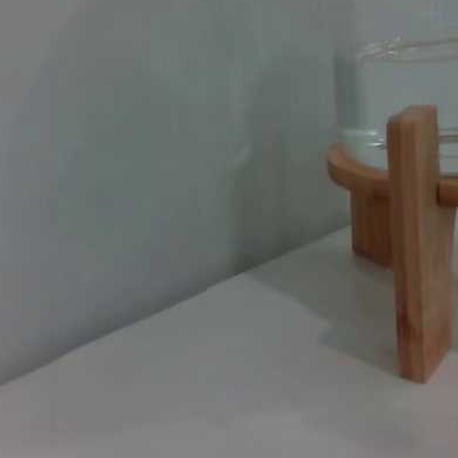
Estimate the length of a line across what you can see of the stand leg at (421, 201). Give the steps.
True size: about 14.1 cm
Edge pixels: (418, 106), (429, 375)
Size in the image = sqrt((429 - 418)^2 + (375 - 106)^2) = 269 px
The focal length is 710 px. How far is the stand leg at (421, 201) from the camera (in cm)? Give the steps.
Distance = focal length * true size / size in the image = 710 * 14.1 / 269 = 37.2 cm
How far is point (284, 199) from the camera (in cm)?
55.3
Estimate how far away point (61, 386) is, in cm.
40.8
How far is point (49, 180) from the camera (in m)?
0.423
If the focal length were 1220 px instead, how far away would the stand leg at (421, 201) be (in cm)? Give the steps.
Distance = focal length * true size / size in the image = 1220 * 14.1 / 269 = 63.9 cm
